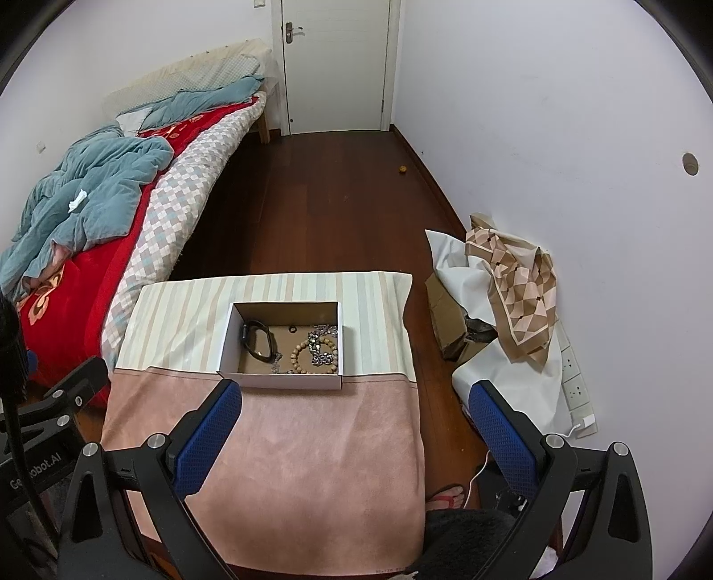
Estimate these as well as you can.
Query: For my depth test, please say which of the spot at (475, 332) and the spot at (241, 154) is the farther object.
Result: Looking at the spot at (475, 332) and the spot at (241, 154), the one further back is the spot at (241, 154).
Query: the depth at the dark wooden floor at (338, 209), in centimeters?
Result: The distance from the camera to the dark wooden floor at (338, 209) is 138.3 centimeters.
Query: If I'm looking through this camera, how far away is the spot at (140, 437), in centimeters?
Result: In this image, the depth of the spot at (140, 437) is roughly 33.0 centimeters.
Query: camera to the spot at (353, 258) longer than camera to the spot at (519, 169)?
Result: Yes.
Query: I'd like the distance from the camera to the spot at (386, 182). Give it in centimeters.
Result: The z-distance from the camera to the spot at (386, 182) is 156.1 centimeters.
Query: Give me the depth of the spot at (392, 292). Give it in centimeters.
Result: The photo places the spot at (392, 292) at a depth of 53.4 centimeters.
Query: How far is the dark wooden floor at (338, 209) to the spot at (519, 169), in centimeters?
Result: A string stretched from the dark wooden floor at (338, 209) to the spot at (519, 169) would measure 92.3 centimeters.
